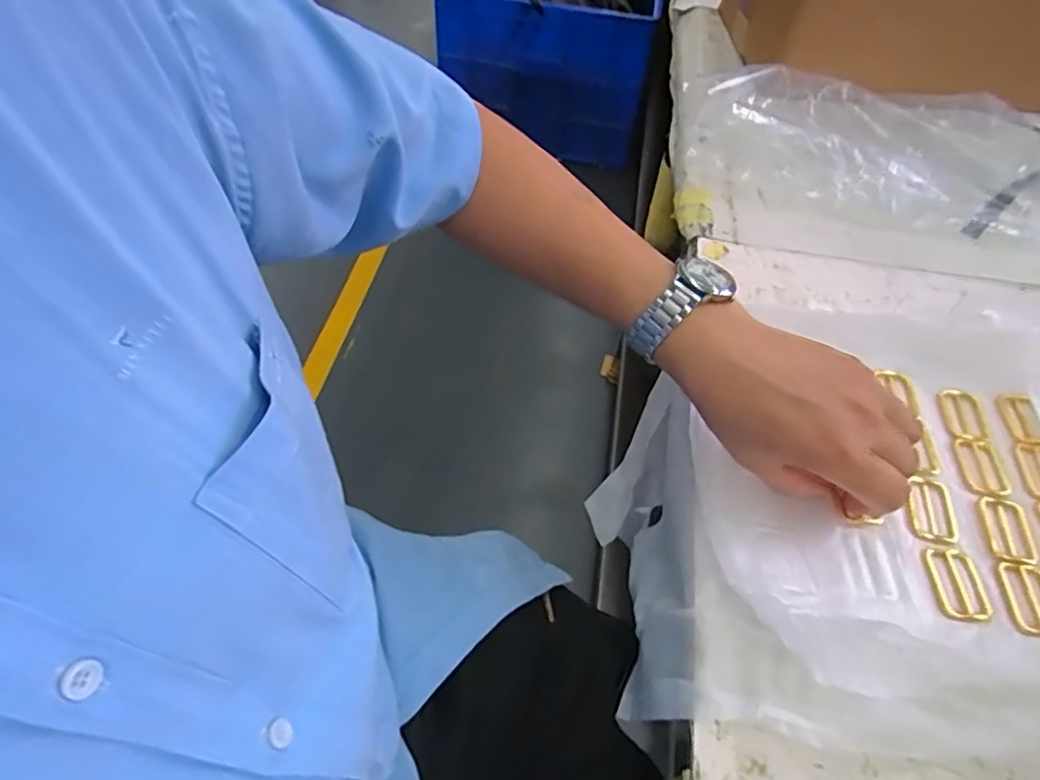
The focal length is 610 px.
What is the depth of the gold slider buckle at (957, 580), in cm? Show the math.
Edge pixels: (941, 547), (971, 622)
Physical span ~ 5.0 cm
Span in pixels = sqrt((971 - 941)**2 + (622 - 547)**2) = 81 px
Depth = focal length * physical span / span in pixels = 610 * 5.0 / 81 = 37.7 cm
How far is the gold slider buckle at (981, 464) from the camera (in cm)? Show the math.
Edge pixels: (953, 440), (1009, 494)
Physical span ~ 5.5 cm
Span in pixels = sqrt((1009 - 953)**2 + (494 - 440)**2) = 78 px
Depth = focal length * physical span / span in pixels = 610 * 5.5 / 78 = 43.0 cm
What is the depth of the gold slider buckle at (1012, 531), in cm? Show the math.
Edge pixels: (979, 499), (1036, 564)
Physical span ~ 5.7 cm
Span in pixels = sqrt((1036 - 979)**2 + (564 - 499)**2) = 86 px
Depth = focal length * physical span / span in pixels = 610 * 5.7 / 86 = 40.4 cm
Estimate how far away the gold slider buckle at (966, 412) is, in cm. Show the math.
Edge pixels: (964, 391), (964, 440)
Physical span ~ 3.6 cm
Span in pixels = 440 - 391 = 49 px
Depth = focal length * physical span / span in pixels = 610 * 3.6 / 49 = 44.8 cm
